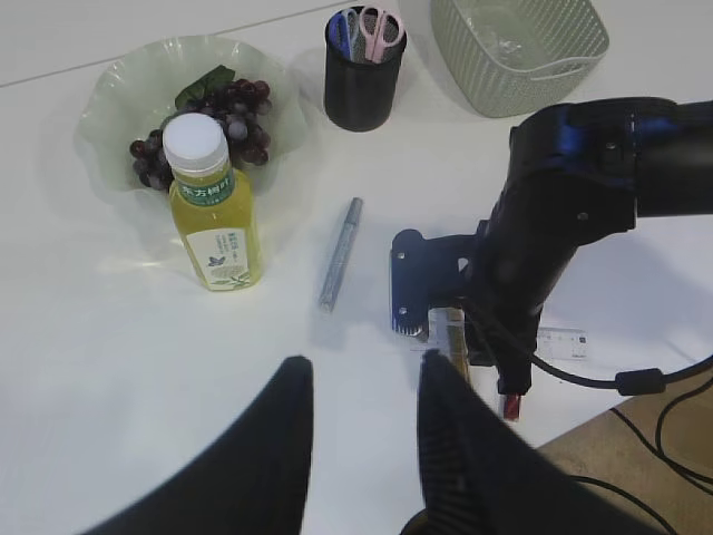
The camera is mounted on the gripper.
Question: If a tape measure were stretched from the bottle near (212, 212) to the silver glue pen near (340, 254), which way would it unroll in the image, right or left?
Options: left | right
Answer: right

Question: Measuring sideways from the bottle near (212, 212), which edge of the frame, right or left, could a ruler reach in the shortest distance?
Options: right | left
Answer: left

